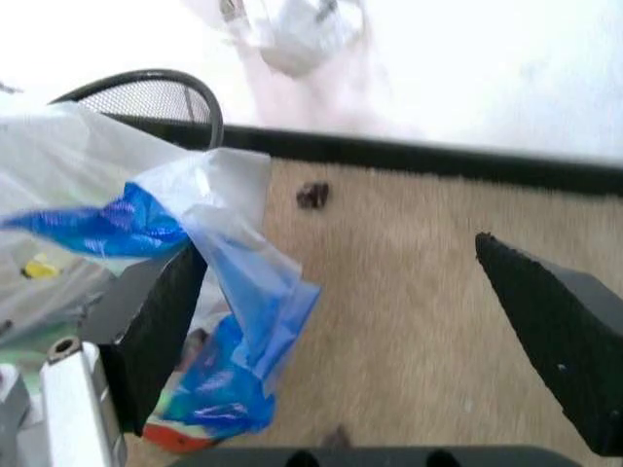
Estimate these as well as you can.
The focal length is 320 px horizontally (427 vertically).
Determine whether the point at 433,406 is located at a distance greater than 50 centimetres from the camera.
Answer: no
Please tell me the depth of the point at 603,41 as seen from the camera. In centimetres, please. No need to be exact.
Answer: It's roughly 37 centimetres from the lens.
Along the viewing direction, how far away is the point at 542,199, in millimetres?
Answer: The point at 542,199 sits about 502 millimetres away.
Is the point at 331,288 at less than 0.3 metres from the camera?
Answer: no
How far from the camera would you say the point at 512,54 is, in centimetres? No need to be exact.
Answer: Somewhere near 40 centimetres.
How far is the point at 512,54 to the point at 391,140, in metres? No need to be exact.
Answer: Close to 0.18 metres.
